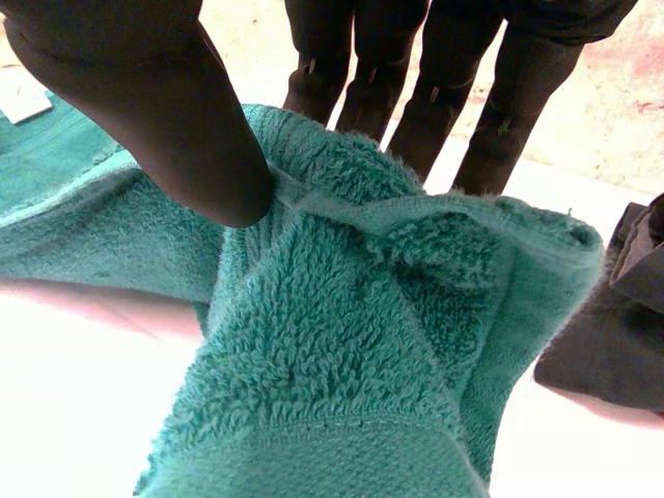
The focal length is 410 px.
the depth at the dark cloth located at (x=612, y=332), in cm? Around 25.9 cm.
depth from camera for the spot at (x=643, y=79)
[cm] Around 50.6 cm.
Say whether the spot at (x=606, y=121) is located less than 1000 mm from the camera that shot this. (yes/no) Yes.
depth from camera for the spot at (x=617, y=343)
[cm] Around 25.2 cm.
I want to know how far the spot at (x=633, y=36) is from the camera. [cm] Around 49.3 cm.
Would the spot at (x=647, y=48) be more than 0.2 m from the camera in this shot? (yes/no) Yes.
